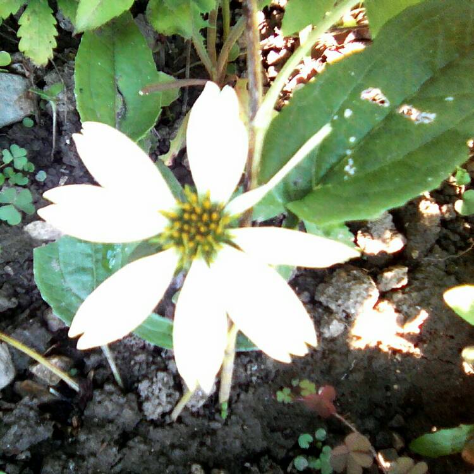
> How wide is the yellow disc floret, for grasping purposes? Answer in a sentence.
The real-world width of the yellow disc floret is close to 0.020 m.
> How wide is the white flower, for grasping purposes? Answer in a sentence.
The real-world width of the white flower is close to 0.084 m.
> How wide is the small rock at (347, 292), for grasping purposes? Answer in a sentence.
The real-world width of the small rock at (347, 292) is close to 0.022 m.
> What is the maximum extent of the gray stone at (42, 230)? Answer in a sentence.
In the real world, the longest dimension of the gray stone at (42, 230) is about 0.014 m.
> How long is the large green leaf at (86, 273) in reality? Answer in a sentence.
Judging from the image, the large green leaf at (86, 273) is about 0.077 m long.
